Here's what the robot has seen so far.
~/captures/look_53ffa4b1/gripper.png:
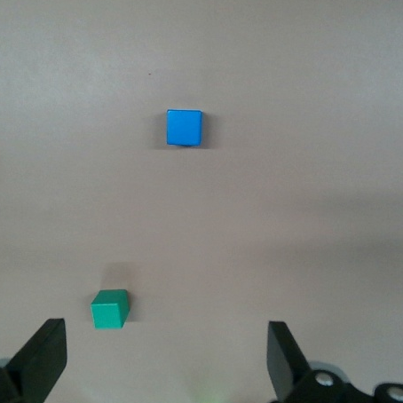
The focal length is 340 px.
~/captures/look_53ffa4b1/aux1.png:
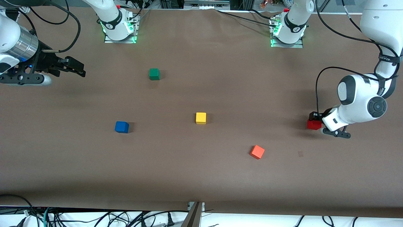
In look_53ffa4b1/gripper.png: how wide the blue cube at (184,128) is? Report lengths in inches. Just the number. 2.1
